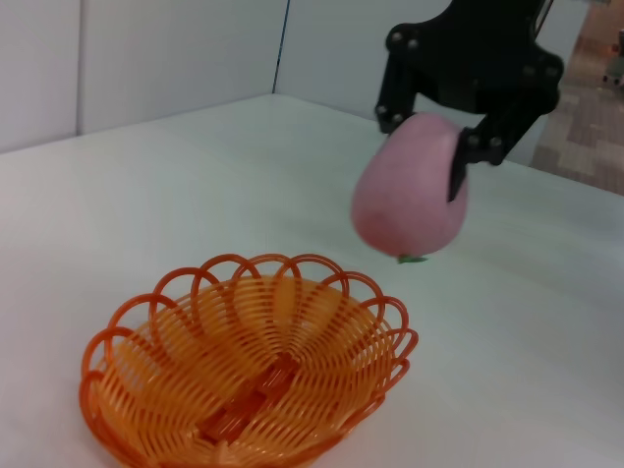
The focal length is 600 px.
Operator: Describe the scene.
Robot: A black gripper holds a pink, peach-like object above a white surface. An orange woven basket with a looped rim sits on the surface, and it looks empty. Pale panels stand behind, with a brownish floor visible in the upper right corner.
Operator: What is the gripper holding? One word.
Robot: Peach
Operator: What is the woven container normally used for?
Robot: It is normally used for holding or serving things such as fruit or bread.
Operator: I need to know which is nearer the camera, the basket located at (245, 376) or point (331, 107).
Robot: From the camera's viewpoint, the closer of the basket located at (245, 376) and point (331, 107) is the basket located at (245, 376).
